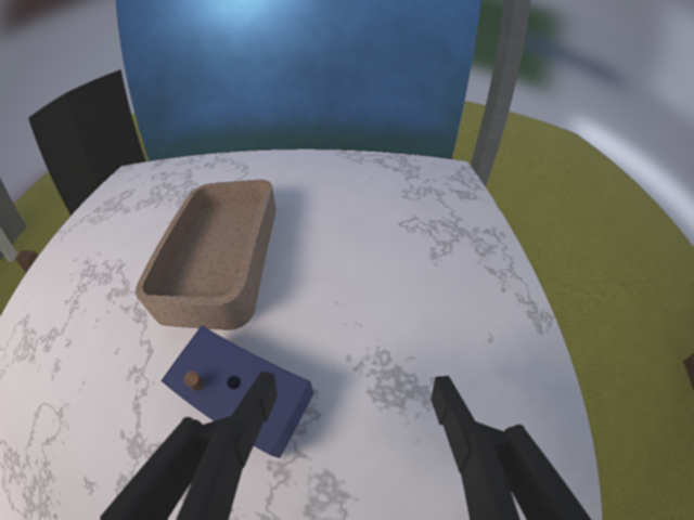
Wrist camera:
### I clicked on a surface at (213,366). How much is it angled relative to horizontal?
0 degrees

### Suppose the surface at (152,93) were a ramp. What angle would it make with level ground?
90 degrees

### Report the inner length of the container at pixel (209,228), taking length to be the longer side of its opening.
16.3 centimetres

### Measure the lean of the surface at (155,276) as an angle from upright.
0 degrees

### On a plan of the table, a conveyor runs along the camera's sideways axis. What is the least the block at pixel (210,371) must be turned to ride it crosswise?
69 degrees

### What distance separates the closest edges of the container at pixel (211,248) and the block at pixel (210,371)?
1.2 centimetres

